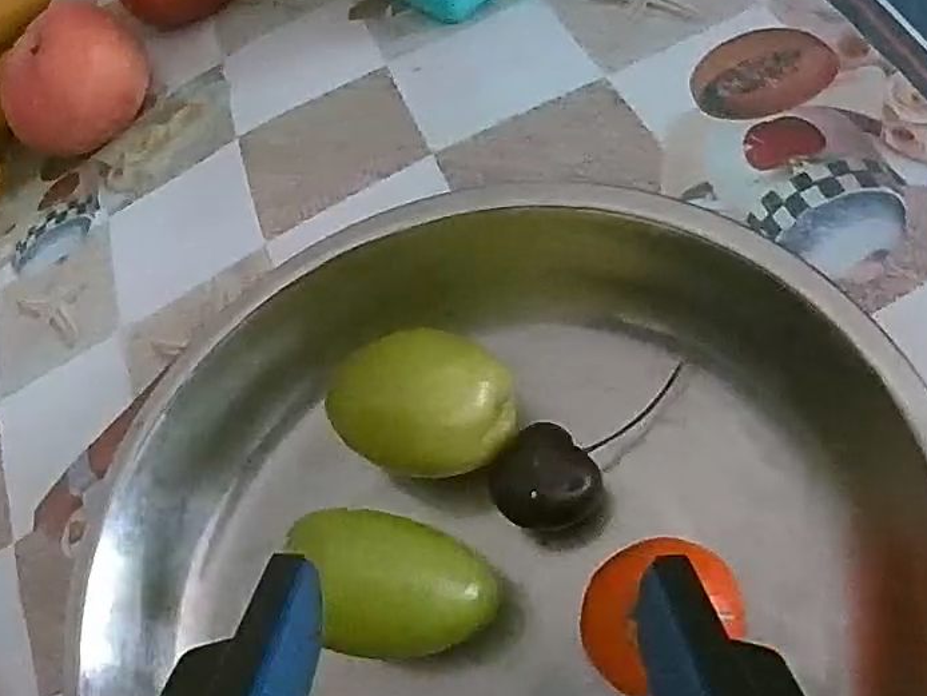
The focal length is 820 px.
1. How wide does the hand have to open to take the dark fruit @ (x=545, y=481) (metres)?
It measures about 0.027 metres.
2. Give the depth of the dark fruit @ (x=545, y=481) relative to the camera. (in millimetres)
Approximately 196 millimetres.
